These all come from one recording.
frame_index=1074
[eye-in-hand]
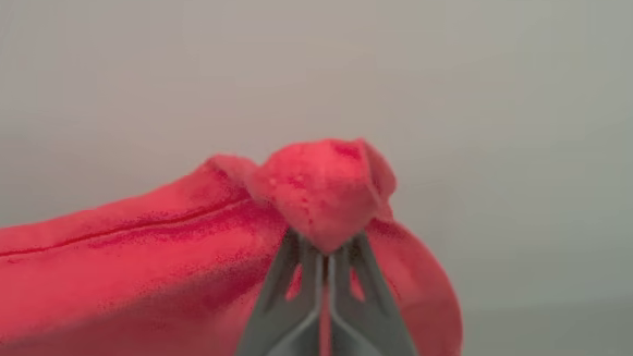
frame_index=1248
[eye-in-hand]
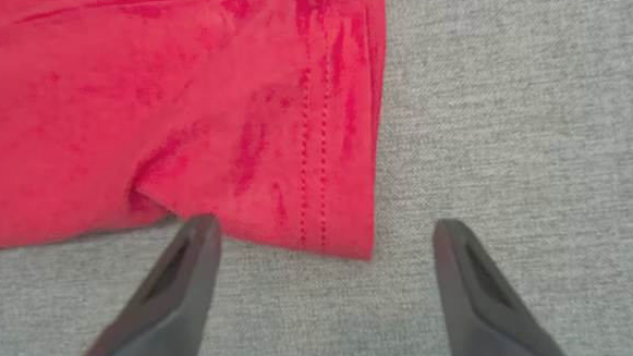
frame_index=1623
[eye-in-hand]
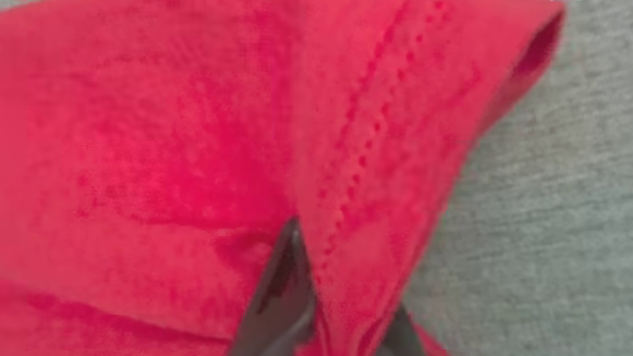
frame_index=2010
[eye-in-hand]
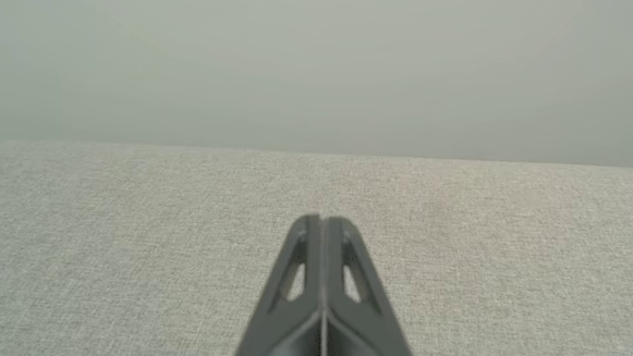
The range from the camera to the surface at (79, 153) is 467 millimetres.
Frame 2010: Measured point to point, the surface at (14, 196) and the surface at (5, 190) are 13 millimetres apart.
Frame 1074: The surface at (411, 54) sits 287 millimetres from the camera.
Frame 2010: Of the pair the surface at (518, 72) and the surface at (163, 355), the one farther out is the surface at (518, 72).
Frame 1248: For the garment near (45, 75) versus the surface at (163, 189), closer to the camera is the surface at (163, 189).
